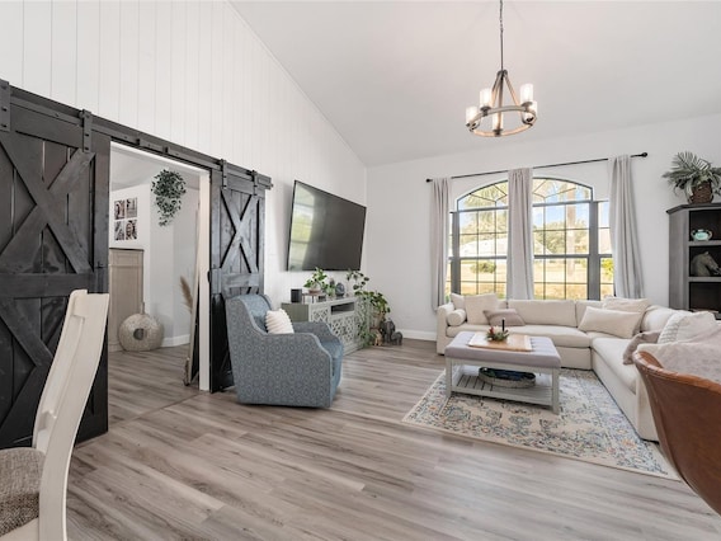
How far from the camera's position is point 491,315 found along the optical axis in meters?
4.79

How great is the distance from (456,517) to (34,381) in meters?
2.47

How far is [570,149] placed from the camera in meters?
5.13

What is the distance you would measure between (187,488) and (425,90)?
4575 mm

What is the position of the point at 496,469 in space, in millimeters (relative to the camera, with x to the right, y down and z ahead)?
(780, 1140, 2085)

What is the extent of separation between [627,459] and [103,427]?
3.41 m

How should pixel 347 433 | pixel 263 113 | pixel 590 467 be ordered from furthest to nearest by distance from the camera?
pixel 263 113 > pixel 347 433 > pixel 590 467

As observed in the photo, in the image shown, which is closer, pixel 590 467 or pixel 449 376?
pixel 590 467

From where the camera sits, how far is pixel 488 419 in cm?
276

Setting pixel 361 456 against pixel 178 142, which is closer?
pixel 361 456

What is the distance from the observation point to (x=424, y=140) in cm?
549

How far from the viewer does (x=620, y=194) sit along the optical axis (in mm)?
4780

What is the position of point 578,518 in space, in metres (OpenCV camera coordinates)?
(0.99, 1.13, 1.66)

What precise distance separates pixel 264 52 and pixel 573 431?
4.71 meters

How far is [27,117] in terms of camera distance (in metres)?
2.07

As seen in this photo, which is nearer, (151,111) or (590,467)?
(590,467)

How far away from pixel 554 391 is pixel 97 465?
3.18 metres

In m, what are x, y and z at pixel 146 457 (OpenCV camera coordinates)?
(-1.31, 1.14, 2.16)

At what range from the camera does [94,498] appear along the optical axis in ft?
5.79

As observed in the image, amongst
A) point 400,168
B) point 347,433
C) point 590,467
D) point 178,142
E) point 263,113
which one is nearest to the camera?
point 590,467

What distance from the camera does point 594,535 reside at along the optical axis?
1.56 metres

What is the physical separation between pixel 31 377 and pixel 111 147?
163 centimetres

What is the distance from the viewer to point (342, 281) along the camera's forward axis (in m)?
5.75
